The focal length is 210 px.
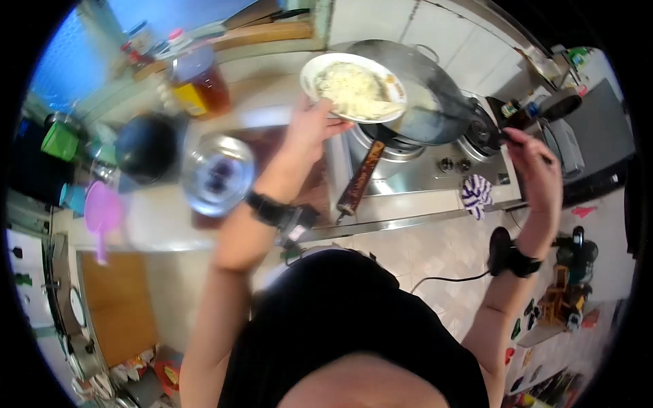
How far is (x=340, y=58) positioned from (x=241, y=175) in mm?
380

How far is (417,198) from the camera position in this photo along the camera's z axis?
1.887 ft

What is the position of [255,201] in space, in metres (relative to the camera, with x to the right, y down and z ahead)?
(-0.093, -0.007, 0.269)

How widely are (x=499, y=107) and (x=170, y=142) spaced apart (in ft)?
5.617

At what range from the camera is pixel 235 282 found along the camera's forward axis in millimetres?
244

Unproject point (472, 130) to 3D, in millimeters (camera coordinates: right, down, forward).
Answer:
(585, -302, 627)

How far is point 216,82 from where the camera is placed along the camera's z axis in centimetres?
46.8

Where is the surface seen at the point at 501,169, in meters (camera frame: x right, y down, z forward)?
(0.765, -0.159, 0.650)

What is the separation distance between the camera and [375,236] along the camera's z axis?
1395mm

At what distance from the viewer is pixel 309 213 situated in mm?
518

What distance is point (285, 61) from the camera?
645 millimetres

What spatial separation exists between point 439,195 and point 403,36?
0.544 m

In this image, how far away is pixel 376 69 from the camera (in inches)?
14.07

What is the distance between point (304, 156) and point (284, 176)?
37 mm

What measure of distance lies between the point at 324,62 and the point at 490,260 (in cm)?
47.9

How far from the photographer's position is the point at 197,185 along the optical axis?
497mm

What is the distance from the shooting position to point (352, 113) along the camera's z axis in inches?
12.61

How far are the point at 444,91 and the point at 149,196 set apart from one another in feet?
3.082
